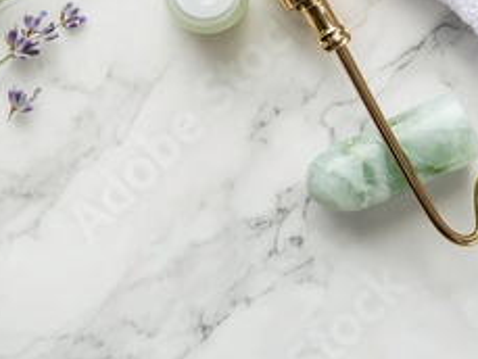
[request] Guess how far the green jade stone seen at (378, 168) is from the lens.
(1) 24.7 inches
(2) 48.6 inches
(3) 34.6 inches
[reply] 1
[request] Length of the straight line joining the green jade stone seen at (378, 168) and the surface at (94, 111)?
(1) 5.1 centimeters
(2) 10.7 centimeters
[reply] 2
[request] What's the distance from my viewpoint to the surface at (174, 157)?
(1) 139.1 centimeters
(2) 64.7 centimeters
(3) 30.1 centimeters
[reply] 2
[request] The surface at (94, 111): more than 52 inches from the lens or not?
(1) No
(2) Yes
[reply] 1
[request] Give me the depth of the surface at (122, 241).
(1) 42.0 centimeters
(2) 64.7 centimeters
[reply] 2
